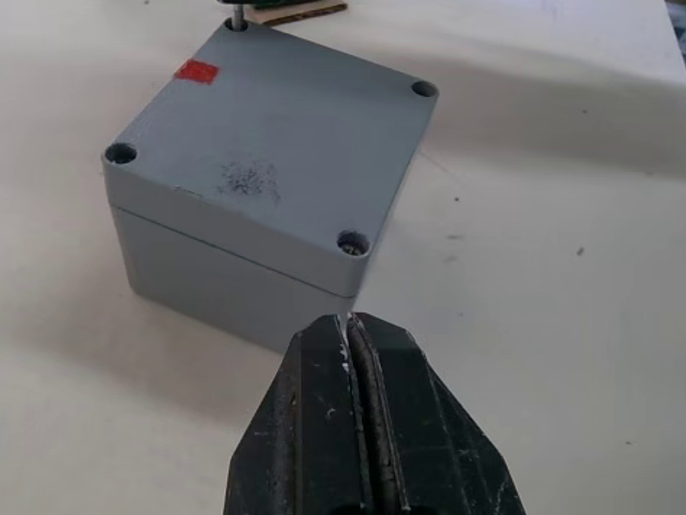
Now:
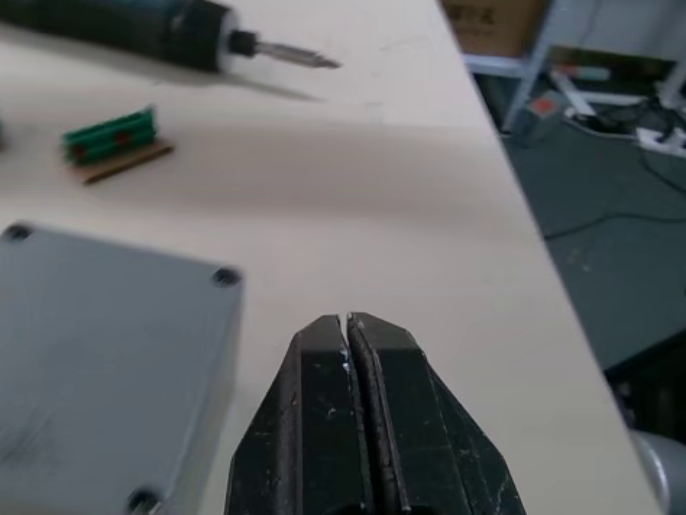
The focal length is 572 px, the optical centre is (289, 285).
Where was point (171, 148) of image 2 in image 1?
[345, 5]
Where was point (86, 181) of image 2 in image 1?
[264, 23]
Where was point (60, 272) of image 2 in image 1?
[274, 62]
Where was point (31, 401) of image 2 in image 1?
[253, 153]
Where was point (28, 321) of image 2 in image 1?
[247, 95]
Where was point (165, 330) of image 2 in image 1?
[368, 123]
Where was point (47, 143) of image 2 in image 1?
out of view
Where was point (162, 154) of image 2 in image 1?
[336, 10]
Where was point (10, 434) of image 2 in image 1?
[238, 172]
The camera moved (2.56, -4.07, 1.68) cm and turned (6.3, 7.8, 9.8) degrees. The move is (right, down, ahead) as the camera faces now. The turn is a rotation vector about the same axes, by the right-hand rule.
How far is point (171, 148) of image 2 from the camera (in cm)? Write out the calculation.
In image 1: (345, 5)
Lens distortion: small
With the camera's turn undone = (345, 5) rotated by (-6.3, -7.8, -9.8) degrees = (225, 80)
Parallax in y = 80 - 148 = -68 px
Pixels from centre = 80 - 285 = -205 px
Depth = (focal length * move down - pixels from centre * move ahead) / parallax = (572 * (-4.07) - (-205) * 1.68) / (-68) = (-2328.04 - (-344.4)) / (-68) = -1983.64 / (-68) = 29.2 cm
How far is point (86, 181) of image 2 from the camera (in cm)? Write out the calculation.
In image 1: (264, 23)
Lens distortion: small
With the camera's turn undone = (264, 23) rotated by (-6.3, -7.8, -9.8) degrees = (150, 105)
Parallax in y = 105 - 181 = -76 px
Pixels from centre = 105 - 285 = -180 px
Depth = (focal length * move down - pixels from centre * move ahead) / parallax = (572 * (-4.07) - (-180) * 1.68) / (-76) = (-2328.04 - (-302.4)) / (-76) = -2025.64 / (-76) = 26.7 cm
